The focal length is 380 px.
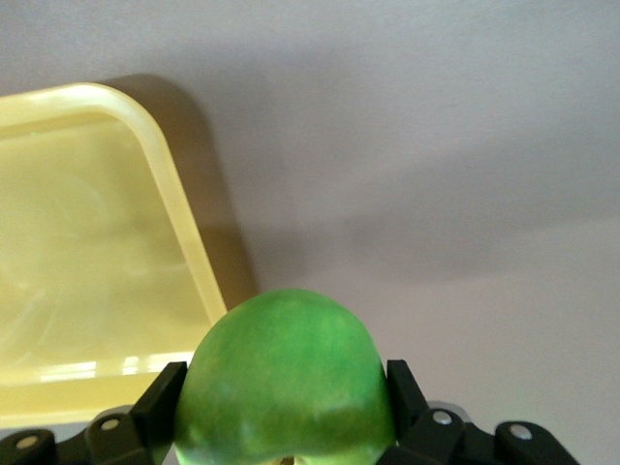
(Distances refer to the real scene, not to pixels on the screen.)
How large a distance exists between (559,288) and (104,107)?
32.5 centimetres

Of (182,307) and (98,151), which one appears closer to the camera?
(98,151)

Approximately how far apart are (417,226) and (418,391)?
0.150 meters

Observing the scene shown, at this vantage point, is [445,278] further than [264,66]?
Yes

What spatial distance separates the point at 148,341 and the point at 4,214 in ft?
0.464

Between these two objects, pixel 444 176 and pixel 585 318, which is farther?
pixel 585 318

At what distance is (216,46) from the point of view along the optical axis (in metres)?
0.207

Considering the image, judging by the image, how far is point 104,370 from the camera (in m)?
0.336

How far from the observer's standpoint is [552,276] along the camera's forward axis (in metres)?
0.274

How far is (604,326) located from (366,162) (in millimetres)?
239

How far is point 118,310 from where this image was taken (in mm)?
300

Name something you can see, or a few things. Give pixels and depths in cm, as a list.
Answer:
- apple (287, 378): 11.5 cm
- tray (185, 232): 23.0 cm

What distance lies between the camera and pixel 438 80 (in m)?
0.211

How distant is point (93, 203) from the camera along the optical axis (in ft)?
0.834

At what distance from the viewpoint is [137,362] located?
1.080 feet

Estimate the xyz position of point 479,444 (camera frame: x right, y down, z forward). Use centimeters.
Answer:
(4.6, 5.8, 10.2)

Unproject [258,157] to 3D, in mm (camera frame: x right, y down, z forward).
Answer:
(-34, -48, 237)

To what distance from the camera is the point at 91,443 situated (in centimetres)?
9.9
